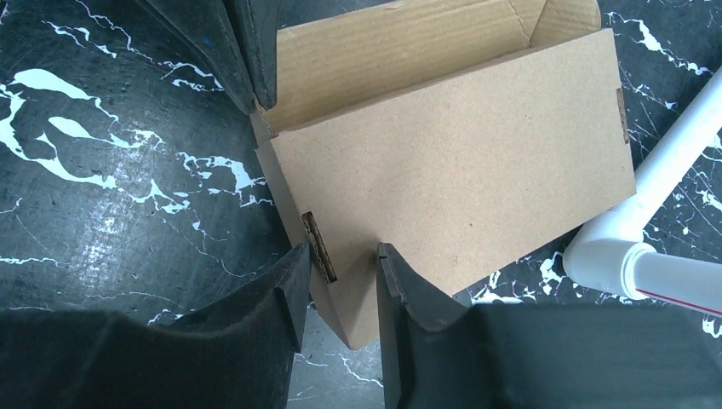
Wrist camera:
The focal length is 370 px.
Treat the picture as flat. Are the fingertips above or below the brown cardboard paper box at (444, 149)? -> below
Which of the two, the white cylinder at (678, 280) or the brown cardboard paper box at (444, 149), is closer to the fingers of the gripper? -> brown cardboard paper box
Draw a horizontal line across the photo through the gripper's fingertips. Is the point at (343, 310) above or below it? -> below
